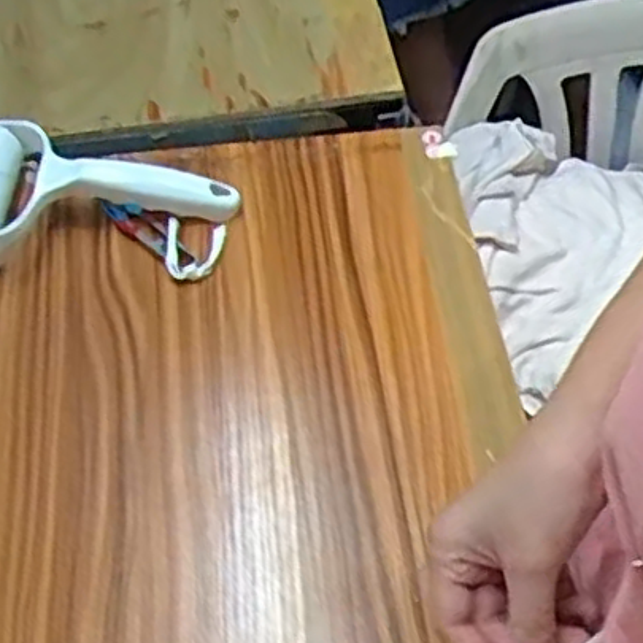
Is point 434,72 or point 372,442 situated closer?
point 372,442

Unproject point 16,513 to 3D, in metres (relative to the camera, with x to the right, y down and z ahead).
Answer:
(-0.163, 0.103, 0.507)

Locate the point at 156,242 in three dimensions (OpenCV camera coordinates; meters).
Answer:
(-0.108, -0.052, 0.626)

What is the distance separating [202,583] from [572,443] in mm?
201

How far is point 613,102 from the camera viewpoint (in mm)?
1034

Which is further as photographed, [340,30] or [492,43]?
[492,43]

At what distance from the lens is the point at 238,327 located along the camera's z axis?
585 mm

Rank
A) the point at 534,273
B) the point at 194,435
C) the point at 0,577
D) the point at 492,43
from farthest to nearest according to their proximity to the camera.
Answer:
the point at 492,43 > the point at 534,273 > the point at 194,435 > the point at 0,577

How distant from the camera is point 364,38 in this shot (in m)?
0.767

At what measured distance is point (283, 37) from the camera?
78.9cm

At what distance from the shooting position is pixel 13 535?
495 millimetres

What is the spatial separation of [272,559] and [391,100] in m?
0.376

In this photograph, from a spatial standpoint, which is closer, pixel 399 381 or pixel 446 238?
pixel 399 381

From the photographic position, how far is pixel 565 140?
3.370 ft

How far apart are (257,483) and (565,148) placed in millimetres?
663

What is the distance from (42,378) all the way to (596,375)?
33.5 centimetres

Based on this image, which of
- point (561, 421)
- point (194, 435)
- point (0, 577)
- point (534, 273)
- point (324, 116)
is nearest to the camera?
point (561, 421)

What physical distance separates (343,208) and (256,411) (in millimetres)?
178

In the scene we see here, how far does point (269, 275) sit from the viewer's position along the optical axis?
1.994 feet

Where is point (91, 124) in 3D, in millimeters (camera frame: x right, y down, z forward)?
(-170, -145, 714)

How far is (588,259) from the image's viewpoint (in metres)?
0.808

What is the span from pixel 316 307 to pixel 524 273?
27.1 cm

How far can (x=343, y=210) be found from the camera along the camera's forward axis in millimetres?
652
